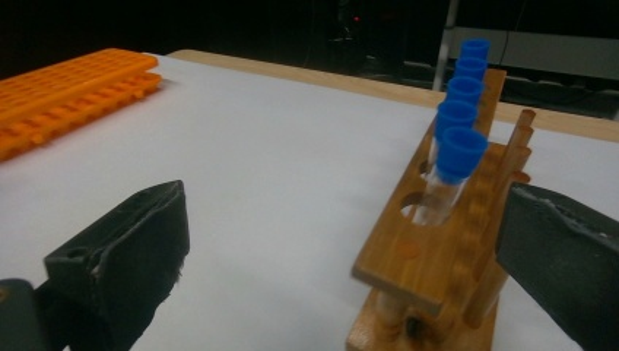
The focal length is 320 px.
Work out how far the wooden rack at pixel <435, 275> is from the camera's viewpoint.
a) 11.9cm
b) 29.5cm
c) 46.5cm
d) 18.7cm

a)

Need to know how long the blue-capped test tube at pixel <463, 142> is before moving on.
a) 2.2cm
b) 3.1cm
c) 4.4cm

c)

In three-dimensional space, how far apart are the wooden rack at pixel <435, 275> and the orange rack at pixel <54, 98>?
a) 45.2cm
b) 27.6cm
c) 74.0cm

a)

